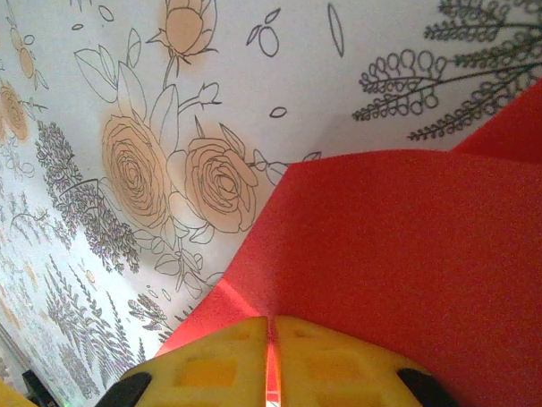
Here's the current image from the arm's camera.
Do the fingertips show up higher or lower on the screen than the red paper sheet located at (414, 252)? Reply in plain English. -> In the image, the fingertips appear lower than the red paper sheet located at (414, 252).
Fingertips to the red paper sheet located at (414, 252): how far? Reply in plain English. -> approx 49 millimeters
